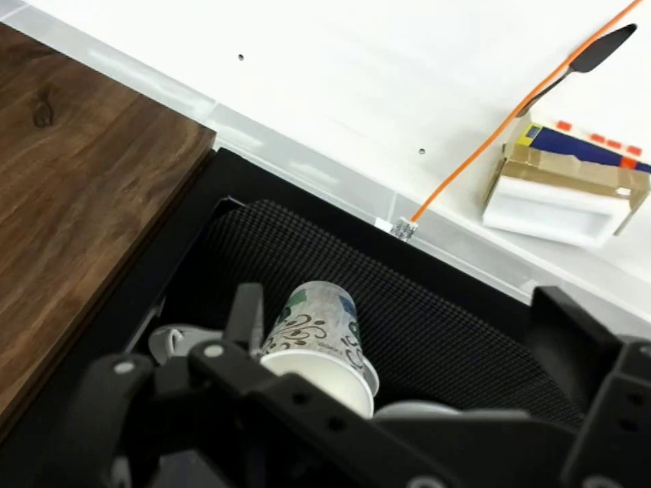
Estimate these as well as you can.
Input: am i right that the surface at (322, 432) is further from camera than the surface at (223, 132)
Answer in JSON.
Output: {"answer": false}
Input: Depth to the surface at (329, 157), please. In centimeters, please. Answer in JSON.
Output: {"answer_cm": 102.1}
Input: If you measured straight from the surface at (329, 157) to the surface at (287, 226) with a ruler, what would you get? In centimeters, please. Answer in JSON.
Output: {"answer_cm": 66.0}
